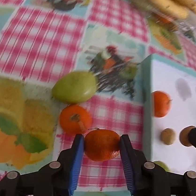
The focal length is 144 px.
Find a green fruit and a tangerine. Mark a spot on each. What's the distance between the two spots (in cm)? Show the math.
Green fruit: pixel (75, 87), depth: about 15.3 cm
Tangerine: pixel (101, 148), depth: about 11.5 cm
Gap in the image plane: about 6.0 cm
Depth gap = 15.3 - 11.5 = 3.8 cm
Total distance = sqrt(gap in the image plane^2 + depth gap^2) = sqrt(6.0^2 + 3.8^2) = 7.1 cm
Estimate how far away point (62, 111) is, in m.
0.15
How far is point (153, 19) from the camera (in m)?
0.29
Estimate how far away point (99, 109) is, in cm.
19.1
